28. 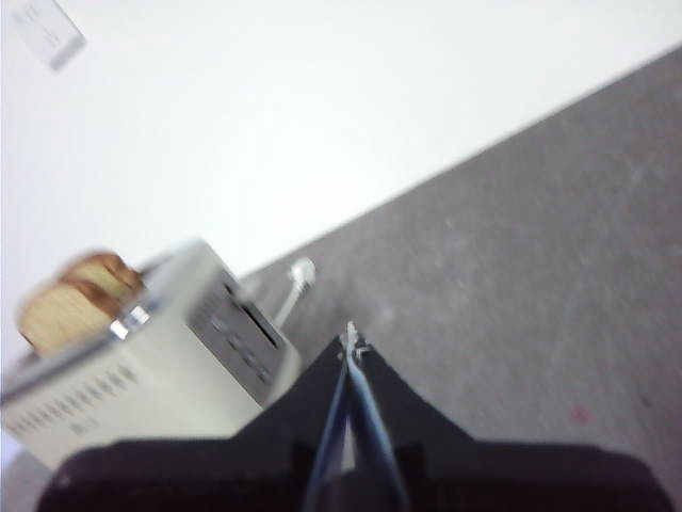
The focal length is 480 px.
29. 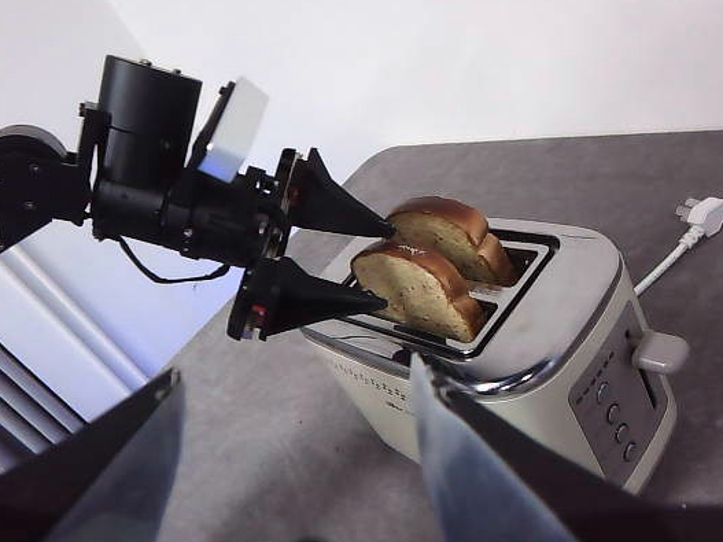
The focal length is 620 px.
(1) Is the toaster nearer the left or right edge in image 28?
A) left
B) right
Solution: A) left
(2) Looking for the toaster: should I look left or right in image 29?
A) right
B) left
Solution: A) right
